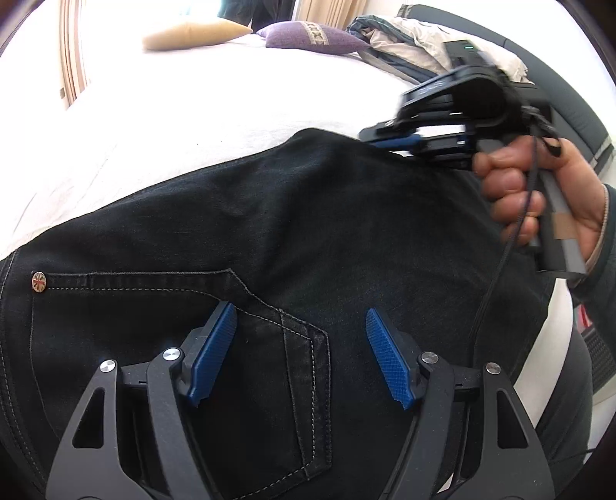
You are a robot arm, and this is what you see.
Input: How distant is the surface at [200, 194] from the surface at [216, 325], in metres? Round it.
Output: ~0.08 m.
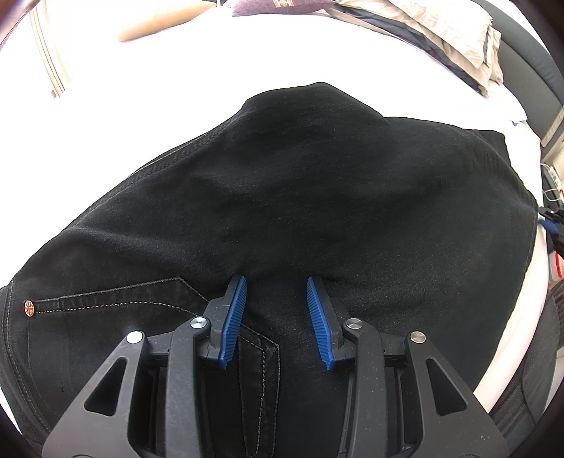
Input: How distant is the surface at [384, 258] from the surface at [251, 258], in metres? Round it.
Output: ~0.08 m.
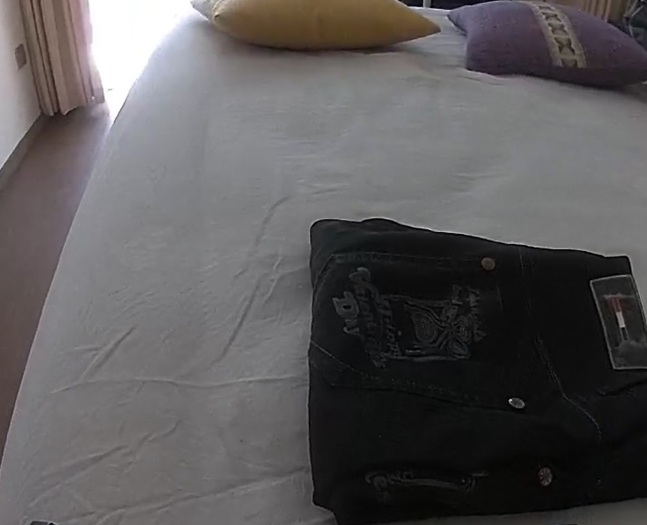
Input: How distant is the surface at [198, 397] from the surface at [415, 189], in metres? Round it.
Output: ~0.32 m.
